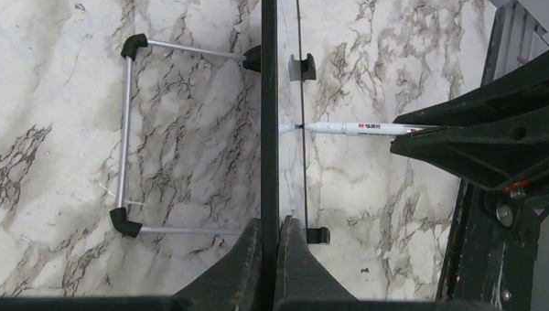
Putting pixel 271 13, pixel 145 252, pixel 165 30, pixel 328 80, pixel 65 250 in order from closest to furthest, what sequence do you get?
1. pixel 271 13
2. pixel 65 250
3. pixel 145 252
4. pixel 165 30
5. pixel 328 80

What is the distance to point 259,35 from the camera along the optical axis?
393 millimetres

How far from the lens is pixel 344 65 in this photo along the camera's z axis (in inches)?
17.14

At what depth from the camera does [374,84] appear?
1.472ft

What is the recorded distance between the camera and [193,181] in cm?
31.6

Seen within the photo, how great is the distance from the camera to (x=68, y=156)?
11.08 inches

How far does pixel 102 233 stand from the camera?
0.28 m

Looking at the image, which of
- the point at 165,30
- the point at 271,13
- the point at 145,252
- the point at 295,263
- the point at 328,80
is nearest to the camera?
the point at 295,263

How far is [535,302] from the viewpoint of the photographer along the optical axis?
0.46 meters

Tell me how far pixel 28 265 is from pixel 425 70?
0.46 metres

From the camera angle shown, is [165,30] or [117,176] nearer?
[117,176]

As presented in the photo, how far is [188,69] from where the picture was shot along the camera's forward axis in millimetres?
346

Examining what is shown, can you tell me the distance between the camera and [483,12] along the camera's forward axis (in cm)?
61.2

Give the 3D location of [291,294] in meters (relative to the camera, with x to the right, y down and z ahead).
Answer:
(0.003, 0.028, 0.078)

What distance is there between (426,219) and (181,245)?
26.5cm

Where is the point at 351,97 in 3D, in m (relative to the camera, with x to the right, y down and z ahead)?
(0.083, -0.062, 0.425)

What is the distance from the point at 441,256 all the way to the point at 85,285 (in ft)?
1.12

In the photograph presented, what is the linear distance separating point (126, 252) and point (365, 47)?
33.8cm

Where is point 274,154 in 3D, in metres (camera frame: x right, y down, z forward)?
(0.000, 0.000, 0.125)

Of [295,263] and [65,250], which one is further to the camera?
[65,250]

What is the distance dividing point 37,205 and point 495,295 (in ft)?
1.50

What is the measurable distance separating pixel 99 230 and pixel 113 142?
66 millimetres

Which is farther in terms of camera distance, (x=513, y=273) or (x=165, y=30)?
(x=513, y=273)
